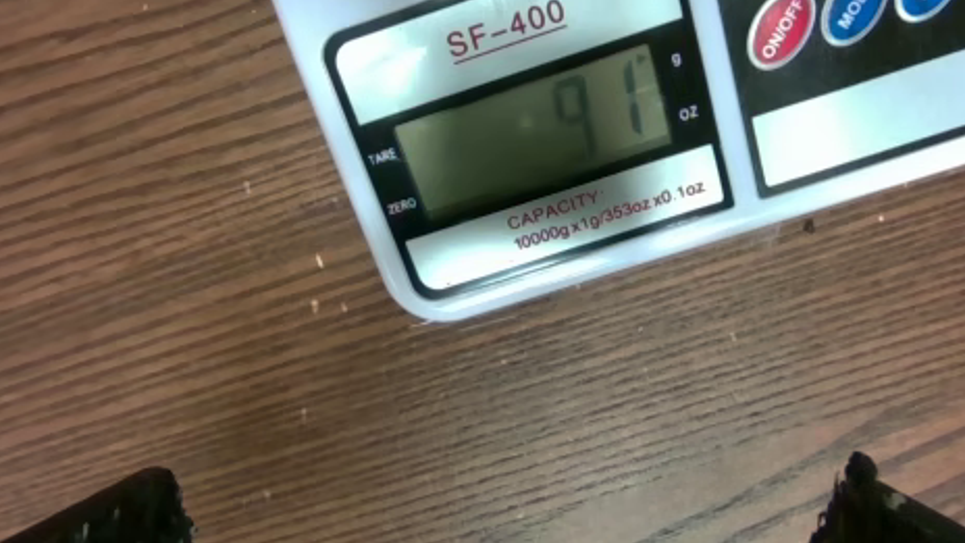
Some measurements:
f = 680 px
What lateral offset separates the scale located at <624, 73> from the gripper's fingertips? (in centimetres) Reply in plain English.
For the fingers to line up with the scale located at <624, 73>, the hand should shift 2.1cm right.

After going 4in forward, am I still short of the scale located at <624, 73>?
no

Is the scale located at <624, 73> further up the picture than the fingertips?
Yes.

